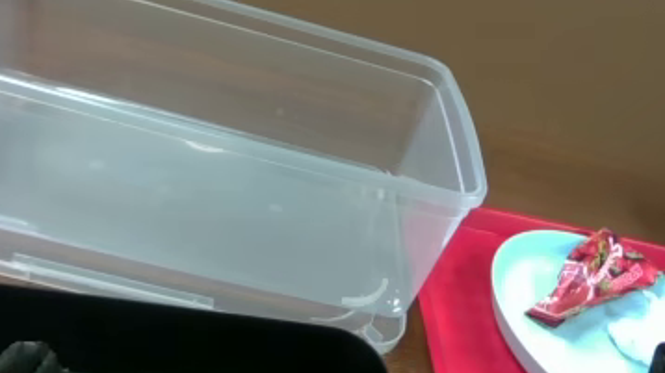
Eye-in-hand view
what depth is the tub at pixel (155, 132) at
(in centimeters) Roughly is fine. It's roughly 27 cm from the lens.
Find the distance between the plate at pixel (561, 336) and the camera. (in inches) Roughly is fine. Close to 15 in.
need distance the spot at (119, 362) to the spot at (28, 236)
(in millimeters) About 97 mm, straight-line.
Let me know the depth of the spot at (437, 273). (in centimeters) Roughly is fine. Depth: 41 cm.
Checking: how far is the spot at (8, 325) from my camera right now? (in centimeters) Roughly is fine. I'd estimate 26 cm.
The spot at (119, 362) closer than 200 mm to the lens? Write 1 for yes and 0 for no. 0
